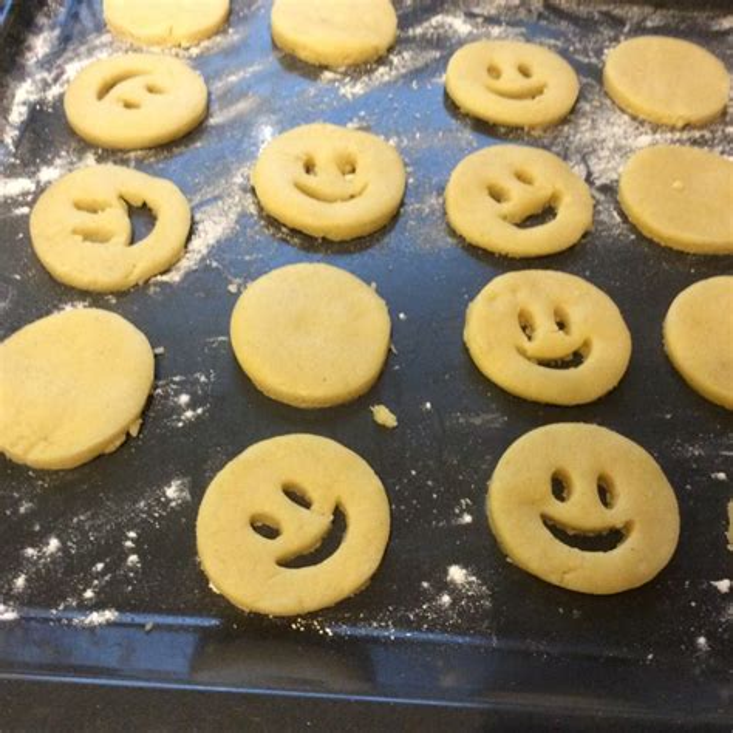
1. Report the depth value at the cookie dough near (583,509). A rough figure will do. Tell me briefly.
It's roughly 0.45 meters from the lens.
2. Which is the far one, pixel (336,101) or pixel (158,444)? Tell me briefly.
I think pixel (336,101).
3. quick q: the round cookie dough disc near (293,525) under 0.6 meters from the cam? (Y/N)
Y
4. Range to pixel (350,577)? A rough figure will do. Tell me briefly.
Roughly 0.43 meters from the viewpoint.
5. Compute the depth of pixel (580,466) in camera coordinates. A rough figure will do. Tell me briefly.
Close to 0.46 meters.
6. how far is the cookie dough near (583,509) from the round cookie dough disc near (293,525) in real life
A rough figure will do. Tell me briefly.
Somewhere around 0.10 meters.
